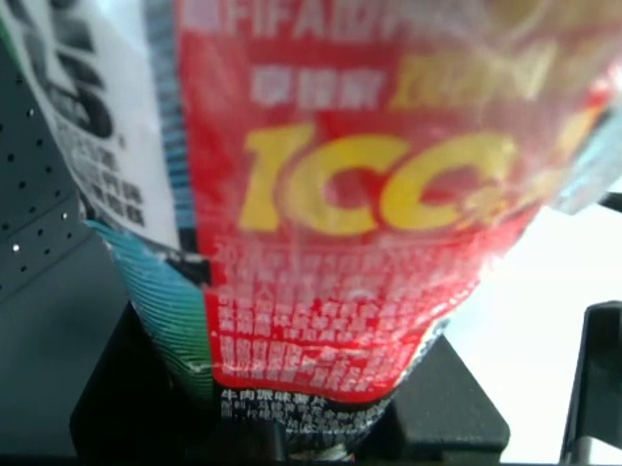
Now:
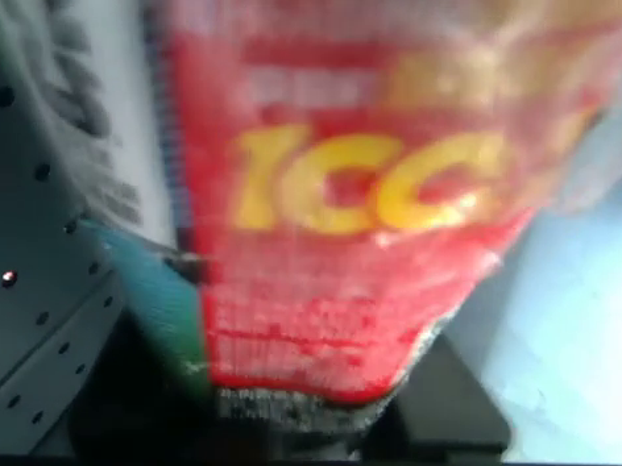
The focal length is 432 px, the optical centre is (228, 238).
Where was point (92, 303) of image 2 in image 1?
[55, 213]
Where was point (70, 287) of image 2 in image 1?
[46, 199]
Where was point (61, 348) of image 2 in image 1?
[39, 231]
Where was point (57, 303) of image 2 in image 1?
[39, 205]
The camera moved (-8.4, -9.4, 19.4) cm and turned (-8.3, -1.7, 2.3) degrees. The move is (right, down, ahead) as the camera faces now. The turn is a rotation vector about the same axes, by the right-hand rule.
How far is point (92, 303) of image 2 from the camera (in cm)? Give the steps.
Same point in image 1: (55, 213)
Lens distortion: small
Without the rotation = (55, 213) rotated by (8.3, 1.7, -2.3) degrees = (65, 157)
Parallax in y = 157 - 303 = -146 px
Pixels from centre = 157 - 238 = -81 px
Depth = (focal length * move down - pixels from centre * move ahead) / parallax = (432 * (-9.4) - (-81) * 19.4) / (-146) = (-4060.8 - (-1571.4)) / (-146) = -2489.4 / (-146) = 17.1 cm
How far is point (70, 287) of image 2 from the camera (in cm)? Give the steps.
Same point in image 1: (46, 199)
Lens distortion: small
Without the rotation = (46, 199) rotated by (8.3, 1.7, -2.3) degrees = (54, 143)
Parallax in y = 143 - 287 = -144 px
Pixels from centre = 143 - 238 = -95 px
Depth = (focal length * move down - pixels from centre * move ahead) / parallax = (432 * (-9.4) - (-95) * 19.4) / (-144) = (-4060.8 - (-1843)) / (-144) = -2217.8 / (-144) = 15.4 cm
